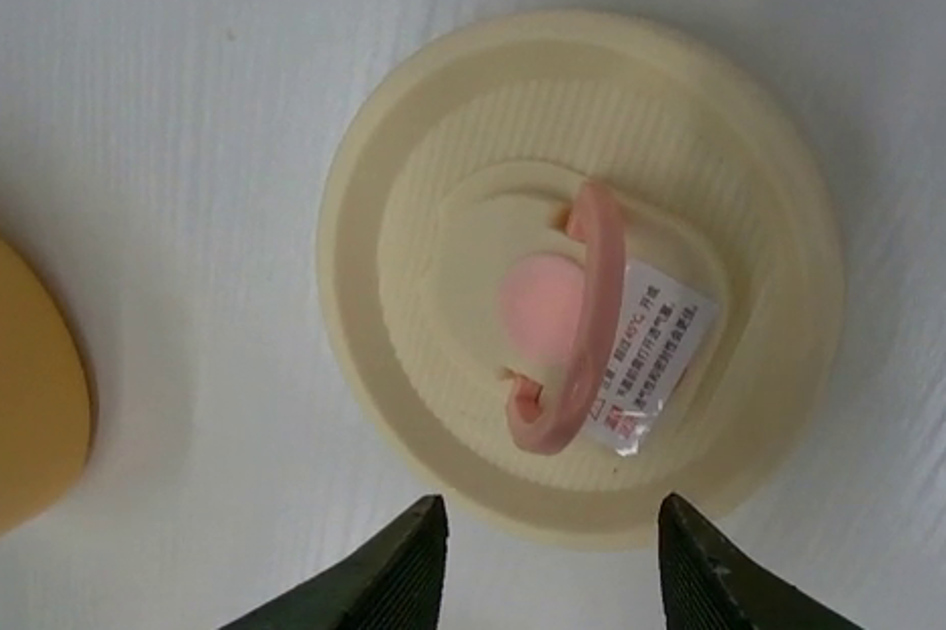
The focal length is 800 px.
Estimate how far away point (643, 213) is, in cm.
15.4
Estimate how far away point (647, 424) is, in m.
0.170
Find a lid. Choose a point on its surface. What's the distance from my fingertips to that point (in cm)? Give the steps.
Where the fingertips would meet: pixel (549, 505), depth: about 14.9 cm
Lid: pixel (517, 108), depth: about 15.8 cm
Ahead = object depth - fingertip depth = 15.8 - 14.9 = 0.9 cm
Right of the fingertips: about -0.7 cm
Down from the fingertips: about -7.8 cm
Straight-line distance = sqrt(ahead^2 + right^2 + down^2) = sqrt(0.9^2 + (-0.7)^2 + (-7.8)^2) = 7.9 cm
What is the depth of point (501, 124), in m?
0.160
